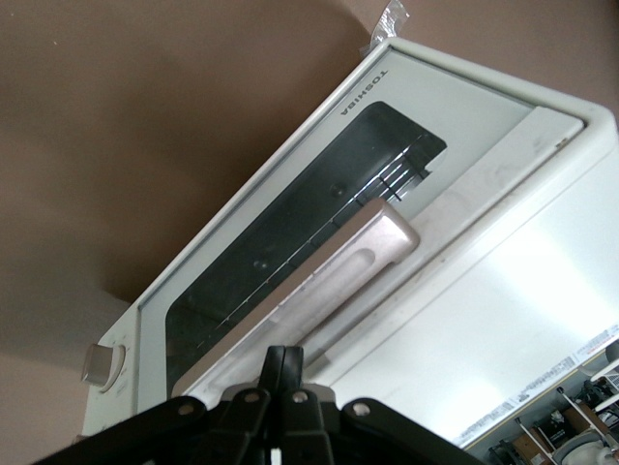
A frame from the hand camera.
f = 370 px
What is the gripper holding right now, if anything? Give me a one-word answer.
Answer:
Nothing
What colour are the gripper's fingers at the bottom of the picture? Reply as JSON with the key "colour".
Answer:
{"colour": "black"}
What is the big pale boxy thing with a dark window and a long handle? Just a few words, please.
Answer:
a Toshiba toaster oven
The surface at (291, 449) and the door @ (290, 241): distance? Tell me briefly.
Answer:
Looks like 10.3 inches.
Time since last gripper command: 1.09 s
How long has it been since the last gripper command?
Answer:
It has been 1.09 s since the last gripper command.
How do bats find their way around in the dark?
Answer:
Most bats use echolocation, making high-pitched calls and listening for the echoes.
Seen from the camera, which is farther off, the surface at (483, 379) or the surface at (380, 220)? Answer in a sentence.
Answer:
The surface at (483, 379) sits farther back.
The door @ (290, 241) is how far from the camera? Answer in a sentence.
Answer:
It's about 13.2 inches away.
